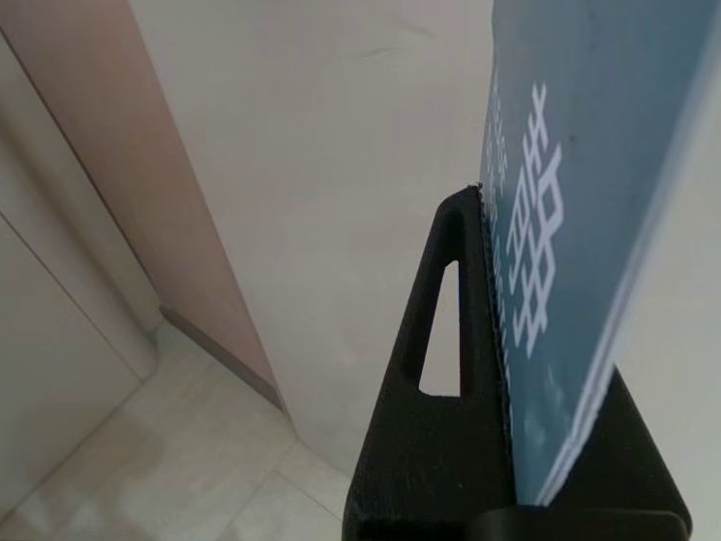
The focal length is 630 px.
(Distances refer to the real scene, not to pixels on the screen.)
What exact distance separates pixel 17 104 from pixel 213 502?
631 millimetres

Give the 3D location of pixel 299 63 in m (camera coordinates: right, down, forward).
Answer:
(-0.028, -0.098, 0.294)

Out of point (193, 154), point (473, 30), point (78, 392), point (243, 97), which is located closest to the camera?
point (473, 30)

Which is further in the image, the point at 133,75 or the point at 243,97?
the point at 133,75

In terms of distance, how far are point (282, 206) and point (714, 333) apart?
0.898 ft

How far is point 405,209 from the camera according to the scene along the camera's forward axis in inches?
12.65

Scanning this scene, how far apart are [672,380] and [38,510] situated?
103.1 cm

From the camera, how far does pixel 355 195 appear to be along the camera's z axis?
344mm

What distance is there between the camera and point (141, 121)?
1.942ft

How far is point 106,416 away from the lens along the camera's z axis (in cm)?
106.0

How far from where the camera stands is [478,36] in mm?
210

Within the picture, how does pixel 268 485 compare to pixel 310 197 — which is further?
pixel 268 485

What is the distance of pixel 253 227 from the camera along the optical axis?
479 millimetres

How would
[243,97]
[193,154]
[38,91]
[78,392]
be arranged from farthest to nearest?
[78,392] → [38,91] → [193,154] → [243,97]

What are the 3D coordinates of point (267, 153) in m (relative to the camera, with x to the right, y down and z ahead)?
(-0.055, -0.070, 0.376)

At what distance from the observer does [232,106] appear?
1.203ft

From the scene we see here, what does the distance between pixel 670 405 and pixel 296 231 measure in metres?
0.255

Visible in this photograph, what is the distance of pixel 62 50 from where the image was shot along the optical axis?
1.895ft

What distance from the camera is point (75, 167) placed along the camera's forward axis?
804 millimetres

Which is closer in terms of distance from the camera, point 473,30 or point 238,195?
point 473,30

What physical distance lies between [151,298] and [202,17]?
0.821m

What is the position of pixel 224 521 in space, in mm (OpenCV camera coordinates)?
(-204, 378, 980)

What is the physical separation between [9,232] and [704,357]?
736 mm
